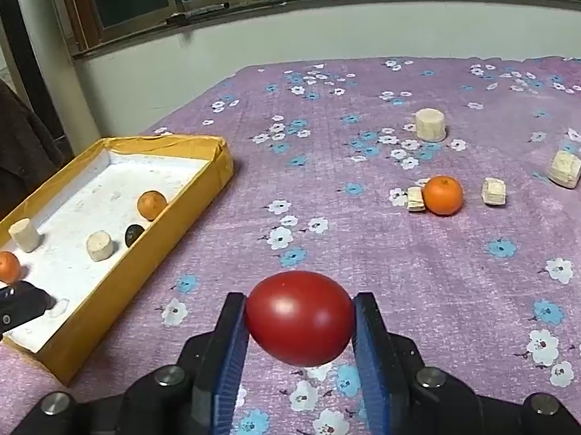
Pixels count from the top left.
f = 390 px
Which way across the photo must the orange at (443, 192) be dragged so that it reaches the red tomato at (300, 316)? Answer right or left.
left
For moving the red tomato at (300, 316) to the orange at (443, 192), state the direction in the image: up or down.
up
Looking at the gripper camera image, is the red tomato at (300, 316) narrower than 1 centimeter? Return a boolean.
false
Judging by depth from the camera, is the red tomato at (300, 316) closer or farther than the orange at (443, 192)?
closer
